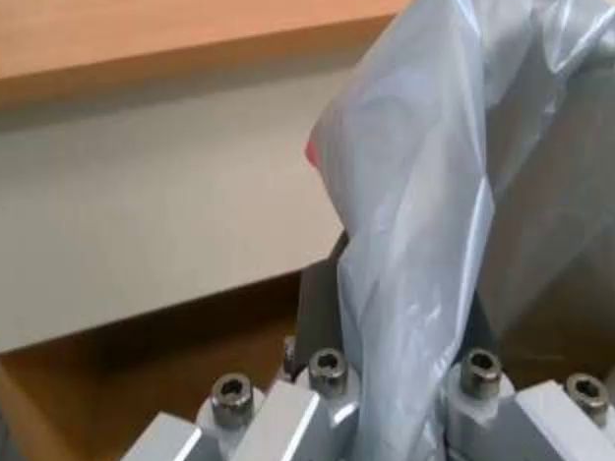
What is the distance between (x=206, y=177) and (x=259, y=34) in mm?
90

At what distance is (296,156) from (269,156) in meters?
0.02

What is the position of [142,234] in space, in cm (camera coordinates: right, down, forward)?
(-12.4, 0.2, 37.0)

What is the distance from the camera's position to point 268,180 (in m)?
0.38

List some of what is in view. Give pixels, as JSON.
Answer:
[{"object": "garbage bag", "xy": [452, 135]}]

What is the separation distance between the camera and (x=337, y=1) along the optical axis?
0.37m

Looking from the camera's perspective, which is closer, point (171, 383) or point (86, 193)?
point (86, 193)

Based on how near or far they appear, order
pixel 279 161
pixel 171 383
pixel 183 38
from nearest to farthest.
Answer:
pixel 183 38 < pixel 279 161 < pixel 171 383

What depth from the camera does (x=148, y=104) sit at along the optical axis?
331mm

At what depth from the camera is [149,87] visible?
0.33m

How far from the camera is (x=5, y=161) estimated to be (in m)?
0.32

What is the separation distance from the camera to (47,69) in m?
0.30

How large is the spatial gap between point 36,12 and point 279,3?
0.669ft

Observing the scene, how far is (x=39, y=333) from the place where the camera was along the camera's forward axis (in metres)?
0.38

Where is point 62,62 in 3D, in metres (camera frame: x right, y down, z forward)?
(-0.153, -0.079, 0.310)

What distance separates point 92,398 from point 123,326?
120mm

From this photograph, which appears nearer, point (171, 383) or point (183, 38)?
point (183, 38)

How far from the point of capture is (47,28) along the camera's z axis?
367mm
